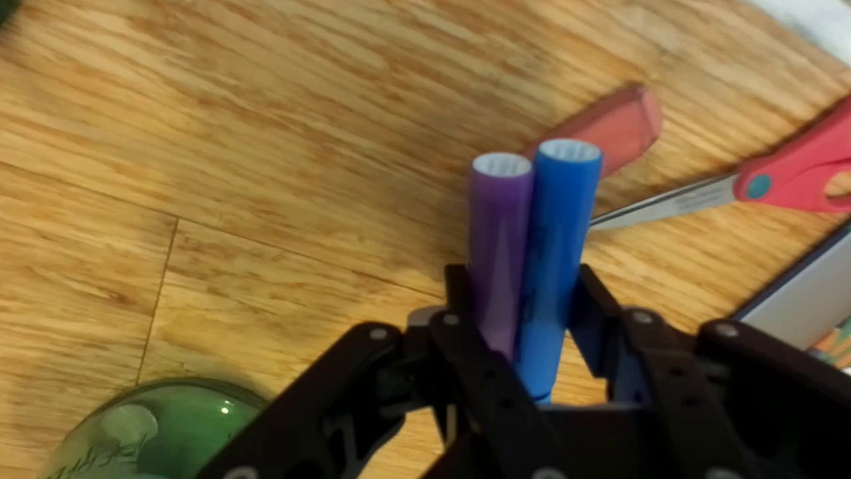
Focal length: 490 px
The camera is 159 millimeters above the floor.
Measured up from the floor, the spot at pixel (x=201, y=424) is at 27 millimeters.
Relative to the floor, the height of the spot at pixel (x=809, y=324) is 25 millimeters.
